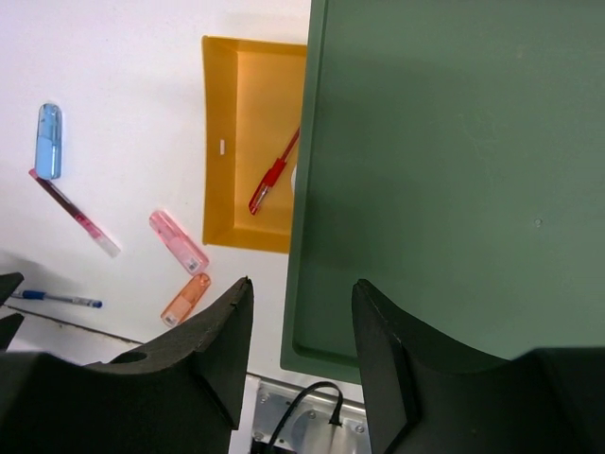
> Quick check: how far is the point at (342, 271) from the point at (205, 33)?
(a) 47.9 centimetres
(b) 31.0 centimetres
(b)
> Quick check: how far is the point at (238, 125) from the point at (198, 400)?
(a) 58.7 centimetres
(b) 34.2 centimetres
(b)
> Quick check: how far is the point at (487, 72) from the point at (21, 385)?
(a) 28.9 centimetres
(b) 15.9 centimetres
(b)
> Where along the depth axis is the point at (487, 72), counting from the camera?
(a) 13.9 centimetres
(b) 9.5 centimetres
(a)
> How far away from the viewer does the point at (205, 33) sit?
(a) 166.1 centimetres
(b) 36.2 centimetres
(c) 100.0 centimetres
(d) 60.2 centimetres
(b)
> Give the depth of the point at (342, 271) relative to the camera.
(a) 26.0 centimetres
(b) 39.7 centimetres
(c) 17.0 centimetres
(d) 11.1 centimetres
(c)
